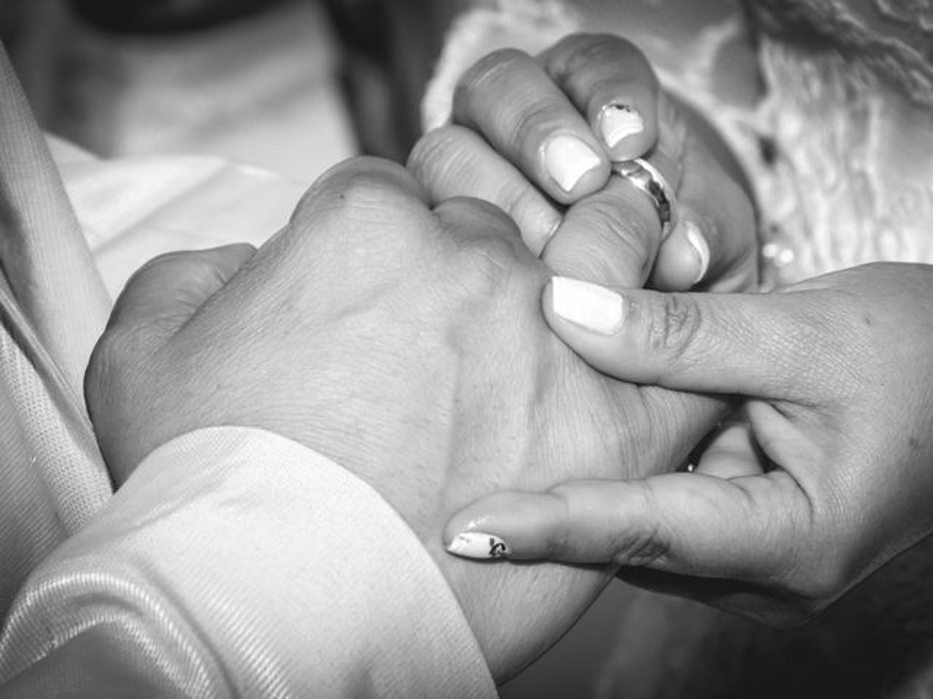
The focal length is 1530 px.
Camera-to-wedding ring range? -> 0.312 meters.
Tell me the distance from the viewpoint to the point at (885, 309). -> 0.283 meters.
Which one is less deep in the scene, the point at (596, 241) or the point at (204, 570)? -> The point at (204, 570).
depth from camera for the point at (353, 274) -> 0.266 meters.
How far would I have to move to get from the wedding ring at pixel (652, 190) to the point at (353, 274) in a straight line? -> 0.075 meters.
